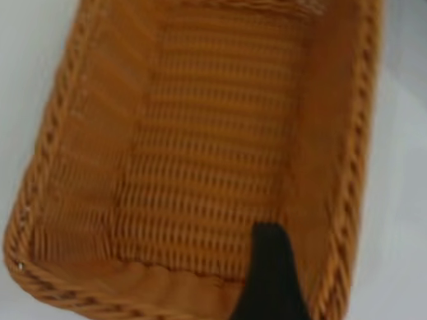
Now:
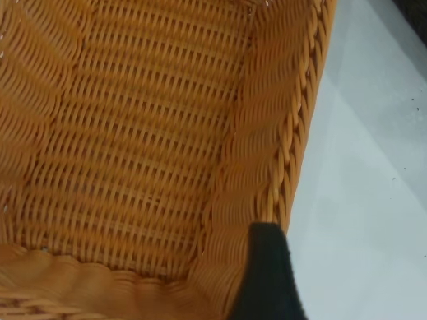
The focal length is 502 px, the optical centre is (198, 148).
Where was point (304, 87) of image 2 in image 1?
[362, 88]
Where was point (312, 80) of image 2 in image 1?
[369, 80]
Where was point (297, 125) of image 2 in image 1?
[359, 126]
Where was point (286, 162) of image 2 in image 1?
[352, 163]
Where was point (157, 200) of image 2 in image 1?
[234, 209]
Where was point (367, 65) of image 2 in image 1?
out of view
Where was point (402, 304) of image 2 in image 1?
out of view
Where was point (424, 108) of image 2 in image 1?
out of view
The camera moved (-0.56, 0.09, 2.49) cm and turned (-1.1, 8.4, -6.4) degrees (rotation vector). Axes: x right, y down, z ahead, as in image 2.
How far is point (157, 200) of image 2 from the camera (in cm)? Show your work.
Same point in image 1: (234, 209)
Lens distortion: small
Corrected for the turn = (234, 209) rotated by (1.1, -8.4, 6.4) degrees = (154, 199)
Parallax in x = 154 − 157 = -3 px, too small to triangulate
Depth by eye ≈ 36.3 cm
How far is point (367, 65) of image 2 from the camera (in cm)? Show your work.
Same point in image 1: out of view, so can't triangulate
Depth by eye ≈ 42.3 cm
